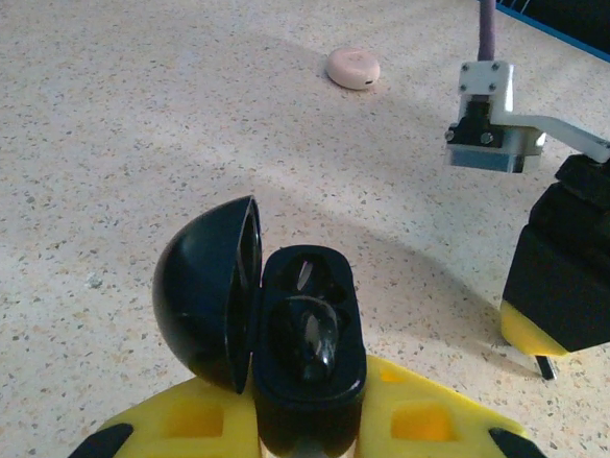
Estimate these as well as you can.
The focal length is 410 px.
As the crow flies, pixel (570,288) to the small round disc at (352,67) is 26.3 centimeters.
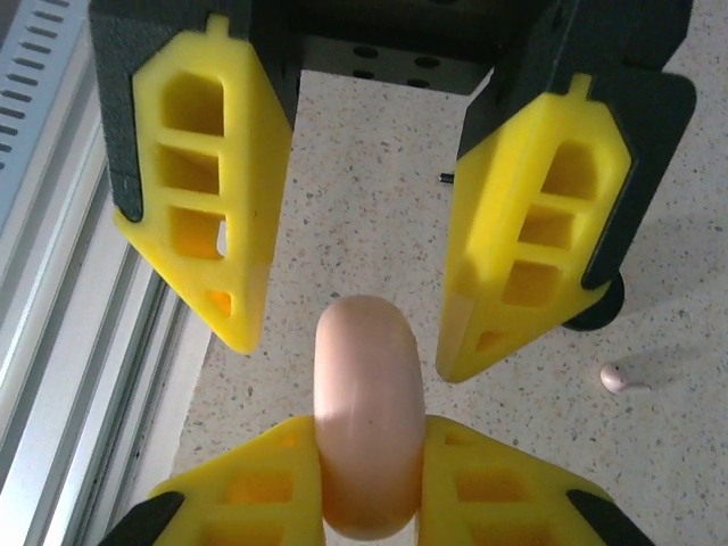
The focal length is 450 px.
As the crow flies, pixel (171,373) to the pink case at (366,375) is 21.4 centimeters.
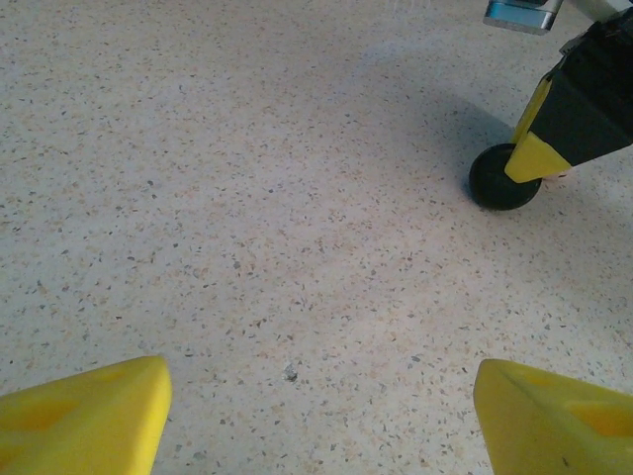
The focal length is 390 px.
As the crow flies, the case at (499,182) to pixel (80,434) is 28.7 centimeters.
